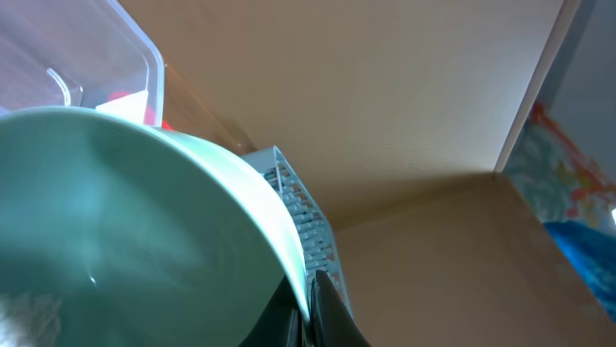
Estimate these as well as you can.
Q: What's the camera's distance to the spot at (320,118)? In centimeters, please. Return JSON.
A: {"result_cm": 76.8}
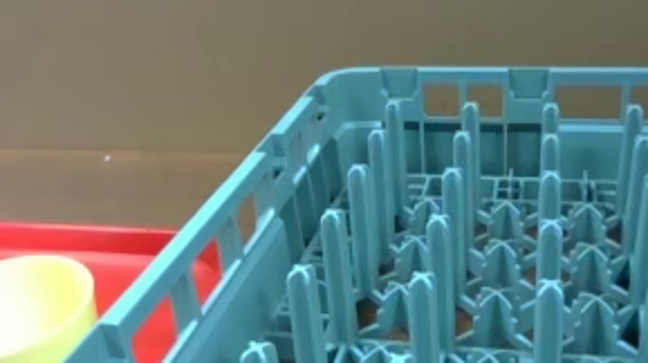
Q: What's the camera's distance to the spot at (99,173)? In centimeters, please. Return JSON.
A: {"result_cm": 67.1}
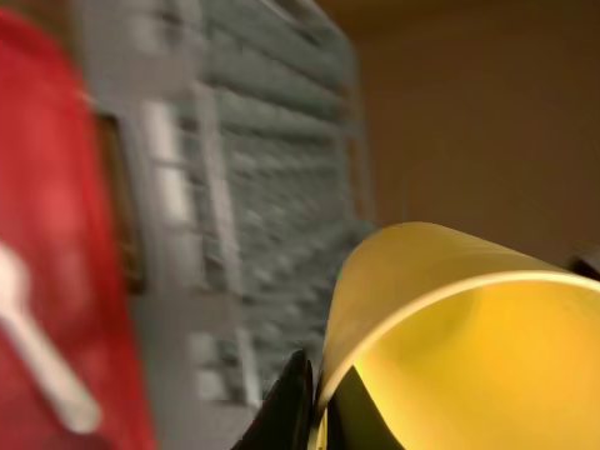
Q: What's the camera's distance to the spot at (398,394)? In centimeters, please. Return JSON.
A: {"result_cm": 13.5}
